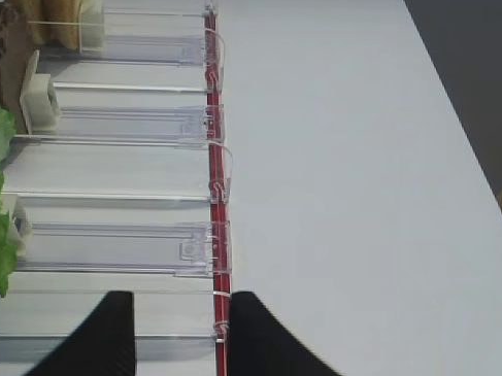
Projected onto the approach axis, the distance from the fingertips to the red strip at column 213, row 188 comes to 9.6in.
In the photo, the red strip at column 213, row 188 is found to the right of the gripper.
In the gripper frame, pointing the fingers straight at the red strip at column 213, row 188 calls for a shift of 0.9in to the right and 2.0in down.
